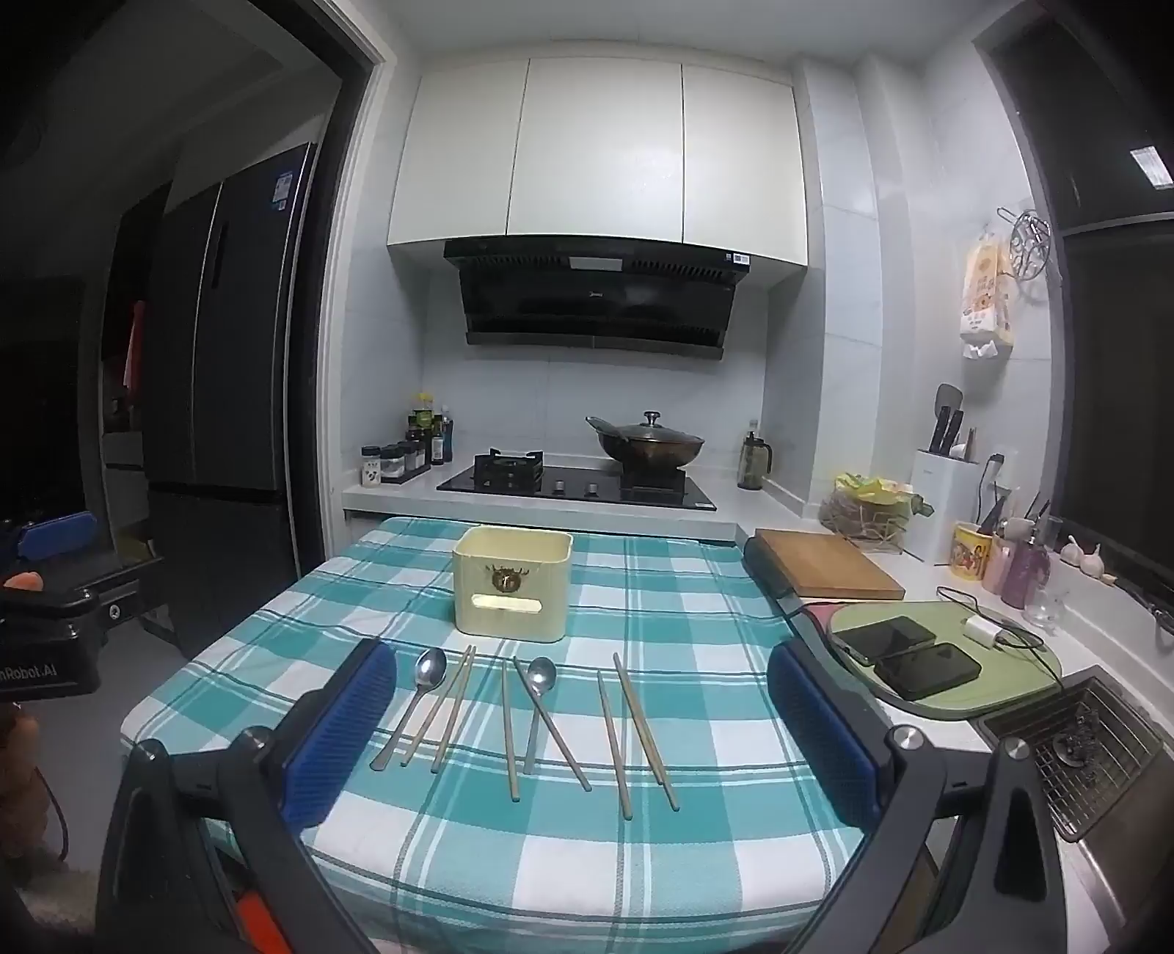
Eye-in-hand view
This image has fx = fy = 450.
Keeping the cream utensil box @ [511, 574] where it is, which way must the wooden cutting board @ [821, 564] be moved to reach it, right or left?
Left.
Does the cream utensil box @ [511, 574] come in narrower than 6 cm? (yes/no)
No.
